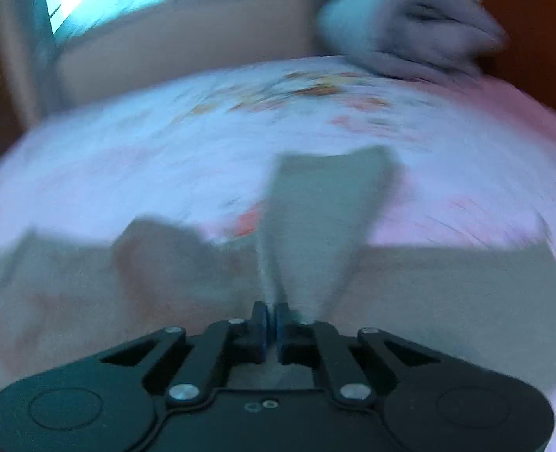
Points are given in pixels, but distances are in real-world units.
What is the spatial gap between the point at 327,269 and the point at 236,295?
58mm

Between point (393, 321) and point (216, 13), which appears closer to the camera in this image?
point (393, 321)

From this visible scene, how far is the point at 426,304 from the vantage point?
0.556 feet

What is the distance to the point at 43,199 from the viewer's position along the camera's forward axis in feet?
1.249

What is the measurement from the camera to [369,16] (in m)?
0.621

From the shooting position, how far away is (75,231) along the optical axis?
28.9 cm

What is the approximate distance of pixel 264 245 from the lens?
196 mm

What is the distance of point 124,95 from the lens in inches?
56.37

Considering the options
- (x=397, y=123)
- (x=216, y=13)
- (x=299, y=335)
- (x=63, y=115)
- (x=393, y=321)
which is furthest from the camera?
(x=216, y=13)

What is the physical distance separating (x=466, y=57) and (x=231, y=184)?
0.878 meters

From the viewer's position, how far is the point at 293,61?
1055 millimetres

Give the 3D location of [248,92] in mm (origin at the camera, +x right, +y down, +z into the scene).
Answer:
(-71, -325, 653)

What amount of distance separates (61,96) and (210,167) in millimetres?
1704

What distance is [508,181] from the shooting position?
0.287 m

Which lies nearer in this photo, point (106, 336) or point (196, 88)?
point (106, 336)

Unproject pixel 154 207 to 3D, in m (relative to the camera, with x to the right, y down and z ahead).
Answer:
(-0.137, -0.022, 0.303)

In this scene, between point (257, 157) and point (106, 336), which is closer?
point (106, 336)

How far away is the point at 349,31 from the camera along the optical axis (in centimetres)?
78.8

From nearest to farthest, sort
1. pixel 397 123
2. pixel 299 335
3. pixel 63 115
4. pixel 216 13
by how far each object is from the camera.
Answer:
pixel 299 335, pixel 397 123, pixel 63 115, pixel 216 13

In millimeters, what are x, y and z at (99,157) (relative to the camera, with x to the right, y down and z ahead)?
(-336, -135, 466)

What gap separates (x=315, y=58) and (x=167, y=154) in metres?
0.961

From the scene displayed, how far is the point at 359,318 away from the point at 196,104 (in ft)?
2.062

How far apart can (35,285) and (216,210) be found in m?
0.207
